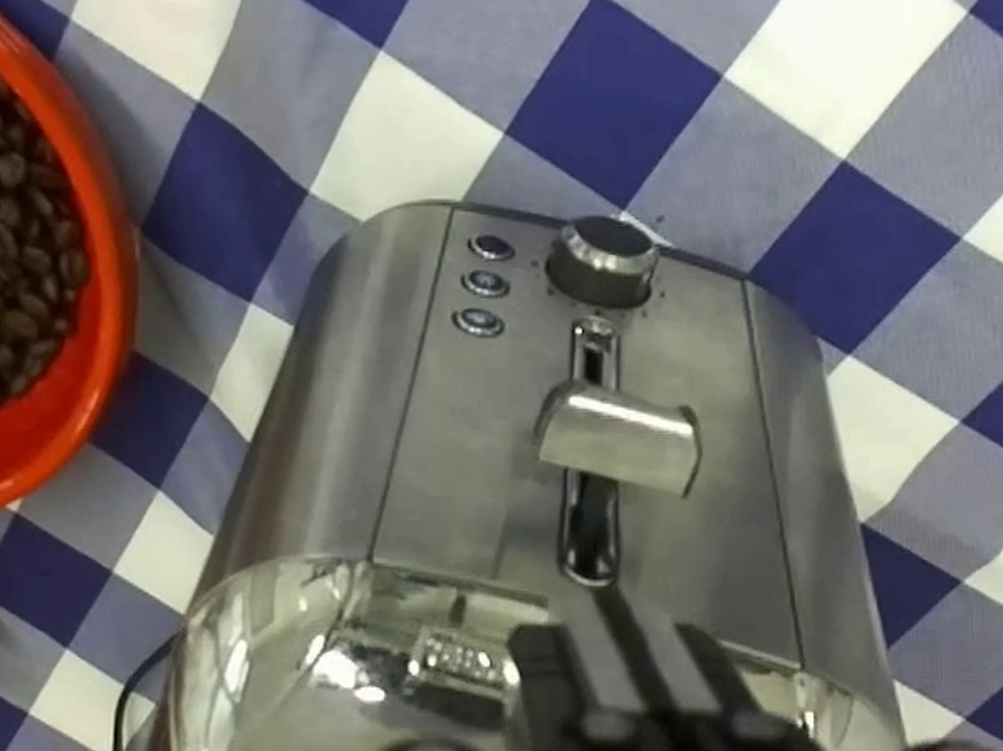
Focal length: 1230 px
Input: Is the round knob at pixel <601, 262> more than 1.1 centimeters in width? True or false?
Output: true
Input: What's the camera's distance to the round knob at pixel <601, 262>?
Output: About 0.302 meters.
